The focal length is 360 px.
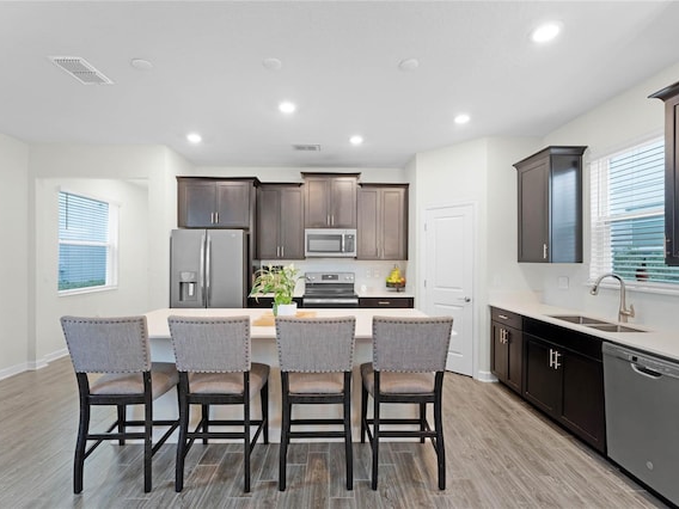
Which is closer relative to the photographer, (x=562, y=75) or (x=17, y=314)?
(x=562, y=75)

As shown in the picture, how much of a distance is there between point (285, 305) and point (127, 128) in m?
2.84

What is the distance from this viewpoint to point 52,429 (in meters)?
2.99

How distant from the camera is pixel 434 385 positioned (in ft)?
7.47

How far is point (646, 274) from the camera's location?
9.50 feet

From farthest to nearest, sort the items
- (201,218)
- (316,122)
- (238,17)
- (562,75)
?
1. (201,218)
2. (316,122)
3. (562,75)
4. (238,17)

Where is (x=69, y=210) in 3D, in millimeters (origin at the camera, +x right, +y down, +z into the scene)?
(-3970, -643, 5225)

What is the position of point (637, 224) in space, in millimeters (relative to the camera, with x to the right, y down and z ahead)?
(2515, -257, 3006)

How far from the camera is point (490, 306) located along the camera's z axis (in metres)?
4.21

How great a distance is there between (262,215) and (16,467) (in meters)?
3.64

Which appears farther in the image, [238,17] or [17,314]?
[17,314]

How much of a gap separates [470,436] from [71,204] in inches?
235

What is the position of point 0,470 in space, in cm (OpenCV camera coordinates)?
(-230, 146, 240)

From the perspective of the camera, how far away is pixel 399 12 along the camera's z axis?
2081mm

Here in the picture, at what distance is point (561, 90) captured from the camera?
307 centimetres

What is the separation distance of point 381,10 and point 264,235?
3642 millimetres

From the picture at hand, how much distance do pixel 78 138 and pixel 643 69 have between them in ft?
18.7

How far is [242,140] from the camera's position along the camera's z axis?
4359mm

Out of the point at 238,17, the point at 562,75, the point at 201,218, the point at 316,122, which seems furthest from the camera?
the point at 201,218

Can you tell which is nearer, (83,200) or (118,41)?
(118,41)

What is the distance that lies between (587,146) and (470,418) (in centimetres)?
288

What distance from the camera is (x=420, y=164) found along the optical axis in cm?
481

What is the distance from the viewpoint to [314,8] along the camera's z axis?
6.73 feet
